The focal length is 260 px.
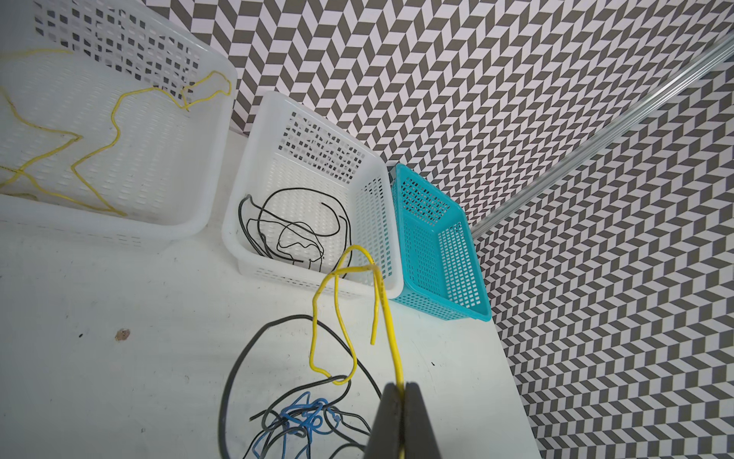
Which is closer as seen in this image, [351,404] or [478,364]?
[351,404]

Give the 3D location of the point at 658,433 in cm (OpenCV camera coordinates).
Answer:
(53.7, 35.0, 51.6)

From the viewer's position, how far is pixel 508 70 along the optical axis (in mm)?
534

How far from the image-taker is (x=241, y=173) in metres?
0.340

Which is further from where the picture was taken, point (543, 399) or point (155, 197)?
point (543, 399)

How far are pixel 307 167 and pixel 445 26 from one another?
0.373 metres

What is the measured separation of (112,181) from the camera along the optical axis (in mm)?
339

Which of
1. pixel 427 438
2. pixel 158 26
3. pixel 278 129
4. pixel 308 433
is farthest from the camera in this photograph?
pixel 278 129

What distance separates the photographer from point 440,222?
79.0 centimetres

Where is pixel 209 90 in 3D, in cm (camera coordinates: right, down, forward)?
(-31.4, -25.2, 43.7)

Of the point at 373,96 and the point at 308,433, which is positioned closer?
the point at 308,433

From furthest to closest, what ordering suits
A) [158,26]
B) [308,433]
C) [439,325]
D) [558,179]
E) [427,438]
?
[558,179], [439,325], [158,26], [308,433], [427,438]

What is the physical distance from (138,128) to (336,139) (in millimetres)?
318

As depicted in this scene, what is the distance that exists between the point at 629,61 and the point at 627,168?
0.230 metres

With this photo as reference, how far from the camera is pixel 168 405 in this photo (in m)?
0.270

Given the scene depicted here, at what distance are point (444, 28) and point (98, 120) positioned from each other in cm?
55.7

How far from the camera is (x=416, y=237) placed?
2.411 feet

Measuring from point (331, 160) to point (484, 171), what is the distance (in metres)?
0.437

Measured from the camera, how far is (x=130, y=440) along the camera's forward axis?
241 mm

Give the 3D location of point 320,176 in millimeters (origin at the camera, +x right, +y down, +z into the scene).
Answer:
(-171, -159, 605)

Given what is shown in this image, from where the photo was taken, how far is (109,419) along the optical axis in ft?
0.789

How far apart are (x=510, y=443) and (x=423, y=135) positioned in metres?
0.689

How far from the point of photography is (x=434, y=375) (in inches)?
21.12
